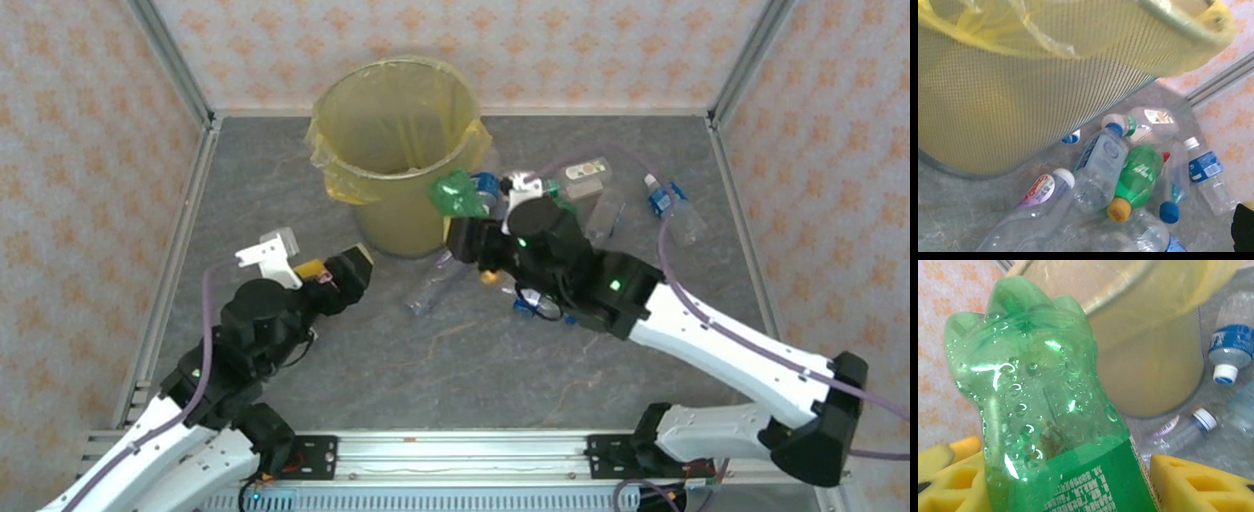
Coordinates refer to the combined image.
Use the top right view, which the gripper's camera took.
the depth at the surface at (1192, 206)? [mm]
664 millimetres, roughly.
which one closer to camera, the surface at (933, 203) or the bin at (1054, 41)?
The bin at (1054, 41) sits closer.
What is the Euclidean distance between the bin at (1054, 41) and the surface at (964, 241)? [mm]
That's roughly 235 millimetres.
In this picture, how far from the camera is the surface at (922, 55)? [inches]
10.1 inches, roughly.
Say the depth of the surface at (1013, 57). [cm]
I'd estimate 21.8 centimetres.
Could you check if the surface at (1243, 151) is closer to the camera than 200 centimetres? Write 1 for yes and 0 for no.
1
